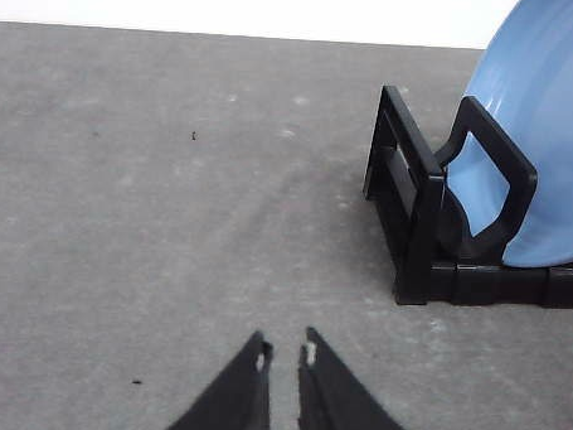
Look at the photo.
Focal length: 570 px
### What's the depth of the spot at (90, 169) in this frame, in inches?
16.1 inches

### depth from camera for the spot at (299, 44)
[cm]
70.1 centimeters

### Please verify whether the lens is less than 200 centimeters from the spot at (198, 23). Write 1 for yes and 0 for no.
1

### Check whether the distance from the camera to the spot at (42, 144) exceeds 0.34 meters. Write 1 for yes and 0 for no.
1

